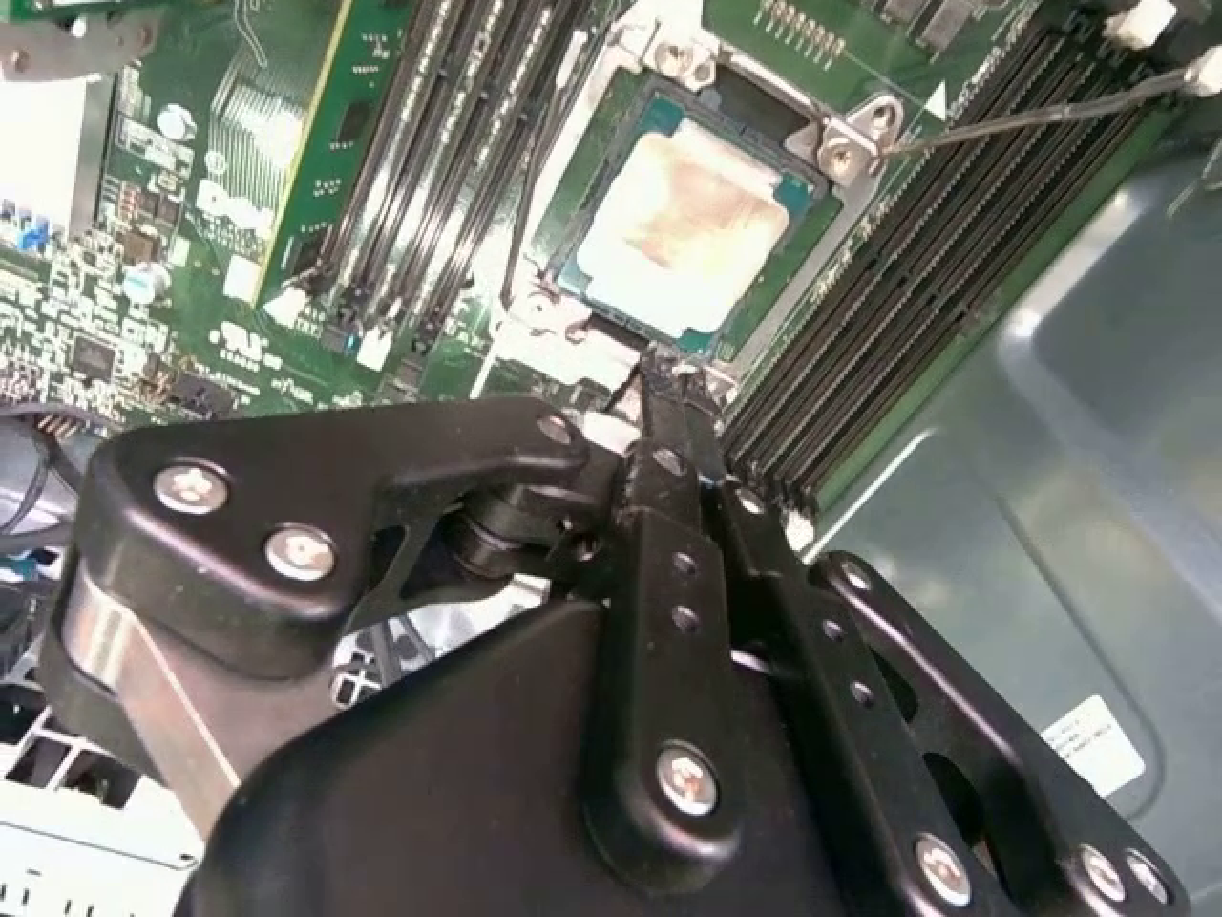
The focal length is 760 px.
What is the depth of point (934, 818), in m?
0.071
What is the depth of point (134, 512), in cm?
6.4
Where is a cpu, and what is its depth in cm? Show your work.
Location: (678, 218)
Edges: (632, 316), (734, 148)
Apparent size = √((734 − 632)² + (316 − 148)²) = 197 px
Physical size ≈ 4.8 cm
Depth = focal length × physical size / apparent size = 760 × 4.8 / 197 = 18.5 cm
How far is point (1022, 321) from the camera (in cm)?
20.4
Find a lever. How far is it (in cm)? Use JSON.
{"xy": [1032, 115], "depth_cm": 17.3}
